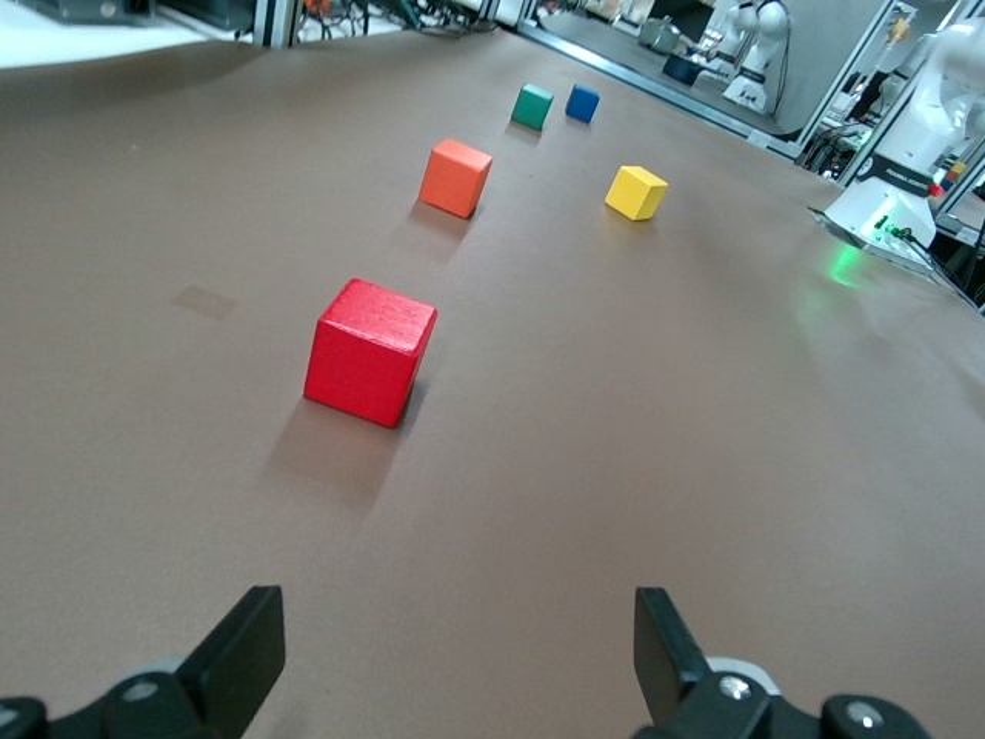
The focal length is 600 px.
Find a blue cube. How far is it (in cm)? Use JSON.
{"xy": [582, 100], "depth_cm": 111.7}
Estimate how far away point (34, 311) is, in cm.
28.2
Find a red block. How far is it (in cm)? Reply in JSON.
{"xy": [374, 331], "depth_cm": 28.5}
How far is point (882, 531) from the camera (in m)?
0.397
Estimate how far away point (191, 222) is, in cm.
38.9
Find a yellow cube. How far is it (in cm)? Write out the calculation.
Position in the image: (637, 191)
Opposite edges: (614, 180), (657, 205)
Apparent size = sqrt((657 - 614)^2 + (205 - 180)^2) = 50 px
Actual size ≈ 6.1 cm
Depth = focal length * actual size / apparent size = 600 * 6.1 / 50 = 73.2 cm
